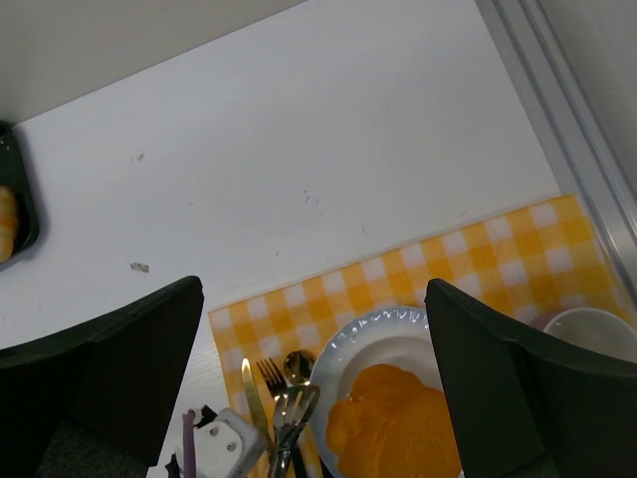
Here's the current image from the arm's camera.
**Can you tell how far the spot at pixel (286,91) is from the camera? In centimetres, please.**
The spot at pixel (286,91) sits about 55.0 cm away.

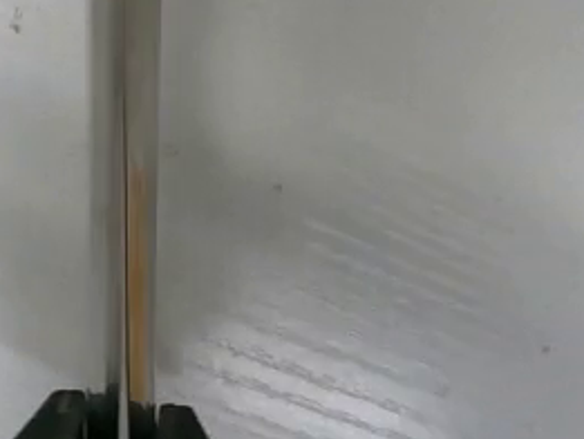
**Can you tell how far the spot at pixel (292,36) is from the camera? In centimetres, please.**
The spot at pixel (292,36) sits about 13.8 cm away.

